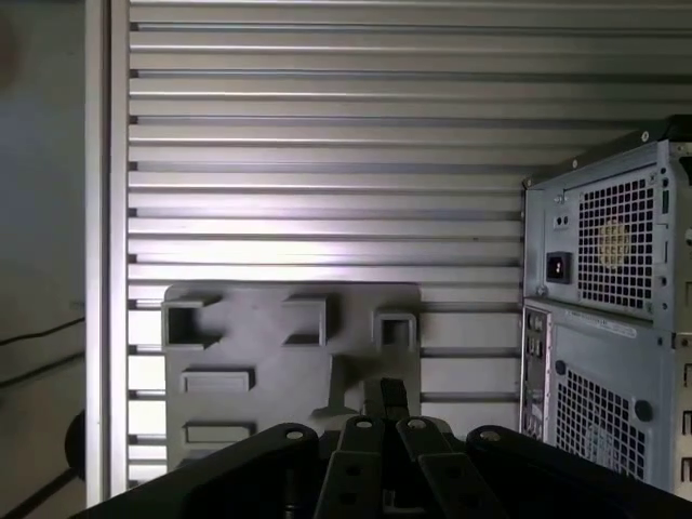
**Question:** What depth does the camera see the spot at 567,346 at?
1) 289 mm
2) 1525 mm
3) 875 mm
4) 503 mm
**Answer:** 1) 289 mm

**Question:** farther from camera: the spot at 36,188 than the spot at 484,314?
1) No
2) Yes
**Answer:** 2) Yes

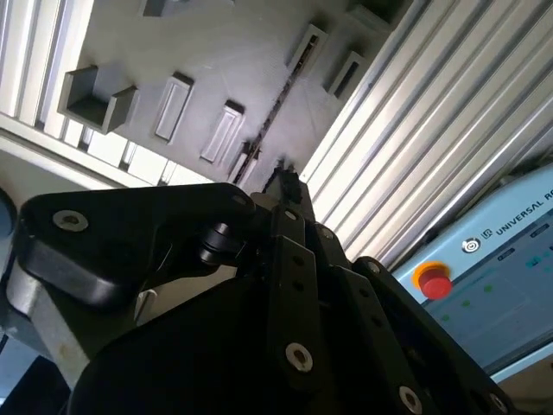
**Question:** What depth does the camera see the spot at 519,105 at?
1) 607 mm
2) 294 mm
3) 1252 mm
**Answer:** 2) 294 mm

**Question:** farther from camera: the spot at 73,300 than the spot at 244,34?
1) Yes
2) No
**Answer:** 2) No

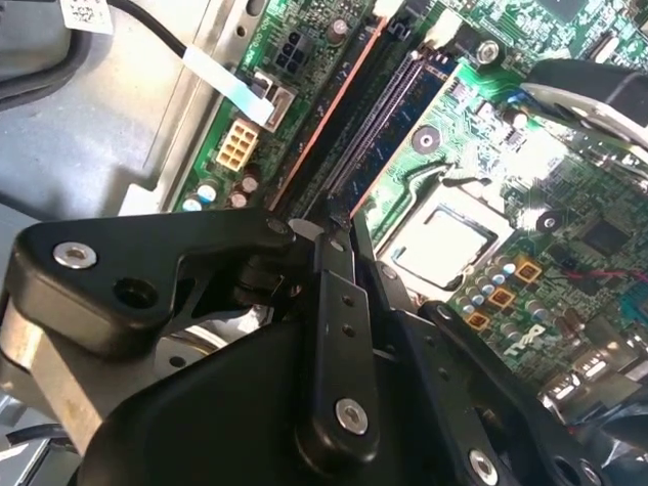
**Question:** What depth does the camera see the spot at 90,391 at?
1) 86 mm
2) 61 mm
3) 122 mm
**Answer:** 2) 61 mm

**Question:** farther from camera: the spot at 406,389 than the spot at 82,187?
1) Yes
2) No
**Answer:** 2) No

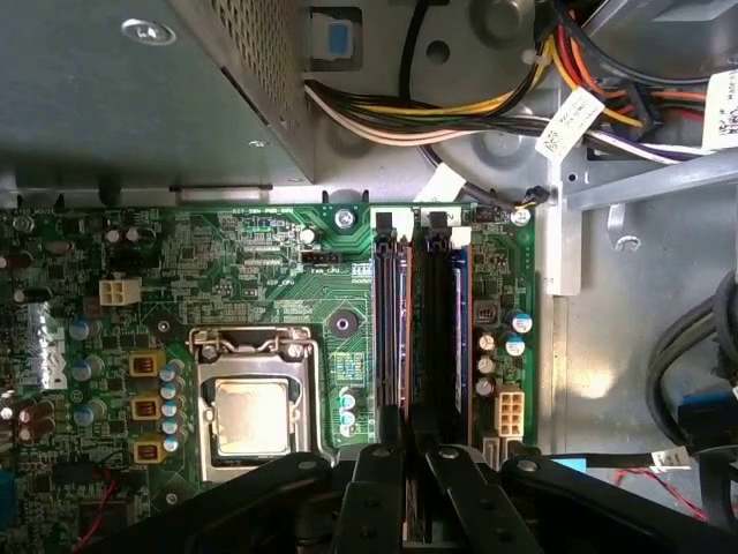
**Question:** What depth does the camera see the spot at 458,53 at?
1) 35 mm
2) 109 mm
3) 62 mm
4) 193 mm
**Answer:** 4) 193 mm

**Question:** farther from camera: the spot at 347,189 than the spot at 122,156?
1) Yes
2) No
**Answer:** 1) Yes

